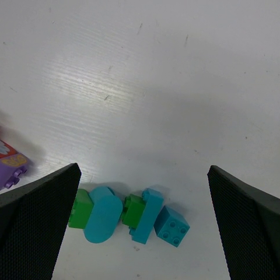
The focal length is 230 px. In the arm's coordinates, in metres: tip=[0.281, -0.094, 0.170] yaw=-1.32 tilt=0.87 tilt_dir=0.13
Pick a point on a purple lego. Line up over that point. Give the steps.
Purple lego: at (1, 172)
Where the gripper would land: (131, 152)
Offset right in the picture ≈ -0.140 m
Offset up in the picture ≈ -0.019 m
Picture right, in the arm's axes = (cos(yaw), sin(yaw)) = (cos(-1.32), sin(-1.32)) = (0.248, -0.969)
Picture up, in the arm's axes = (-sin(yaw), cos(yaw)) = (0.969, 0.248)
Move = offset right * picture right + offset up * picture up = -0.140 * (0.248, -0.969) + (-0.019) * (0.969, 0.248) = (-0.053, 0.131) m
Goal = tip + move = (0.281, -0.094) + (-0.053, 0.131) = (0.228, 0.037) m
Length of the move = sqrt((-0.053)^2 + 0.131^2) = 0.141 m
Lined up to begin with (within 0.02 m)? 0.141 >= 0.02, so no
